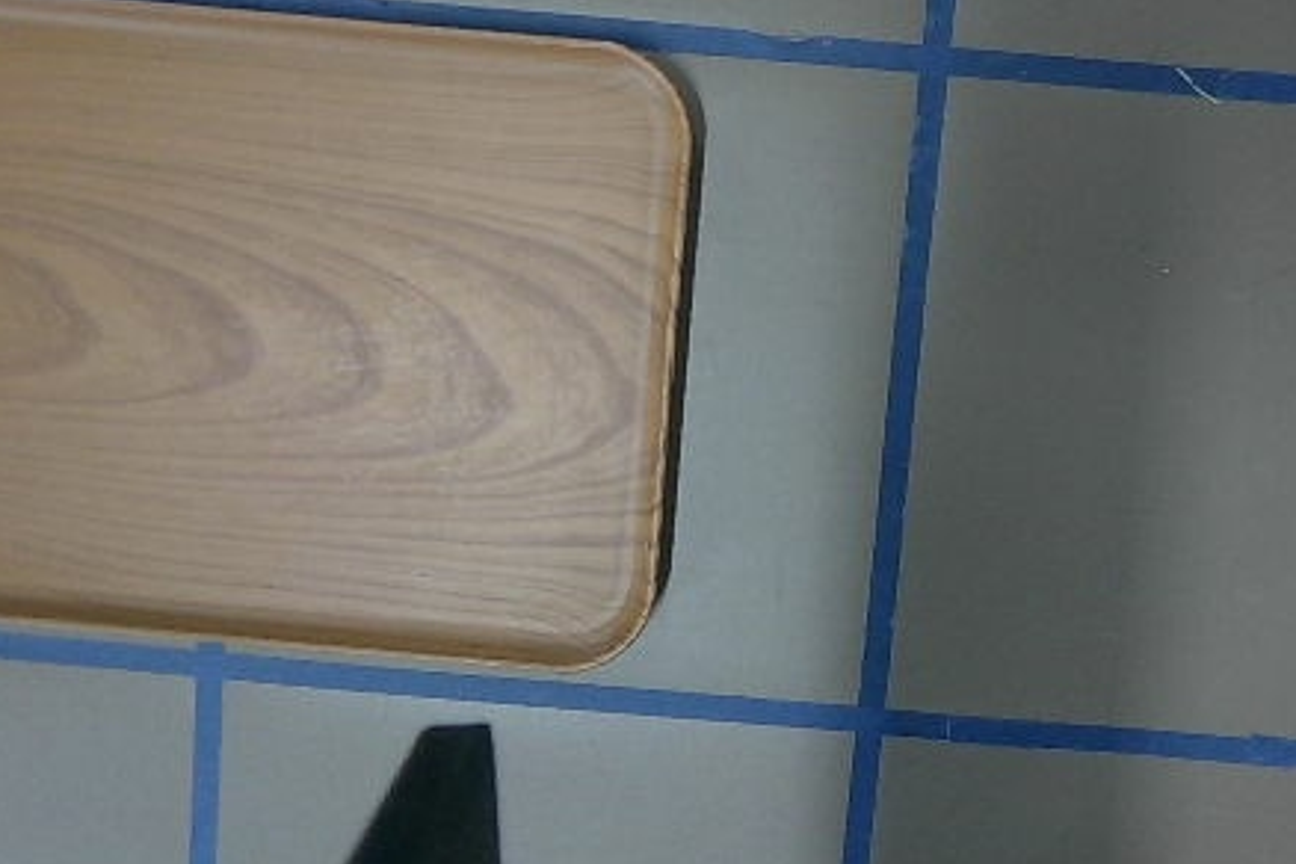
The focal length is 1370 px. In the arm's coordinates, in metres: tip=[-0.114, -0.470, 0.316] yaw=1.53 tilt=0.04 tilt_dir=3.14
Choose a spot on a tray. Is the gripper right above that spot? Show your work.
Tray: pixel (261, 324)
Spot straight below the gripper: (842, 360)
Gap right in the image ≈ -0.206 m
Gap up in the image ≈ 0.017 m
Image right, in the arm's axes = (cos(yaw), sin(yaw)) = (cos(1.53), sin(1.53)) = (0.041, 0.999)
Image up, in the arm's axes = (-sin(yaw), cos(yaw)) = (-0.999, 0.041)
Move = gap right * image right + gap up * image up = -0.206 * (0.041, 0.999) + 0.017 * (-0.999, 0.041) = (-0.025, -0.205) m
Goal = tip + move = (-0.114, -0.470) + (-0.025, -0.205) = (-0.139, -0.675) m
Distance to move = sqrt((-0.025)^2 + (-0.205)^2) = 0.207 m
Lined up (within 0.02 m)? 0.207 >= 0.02, so no
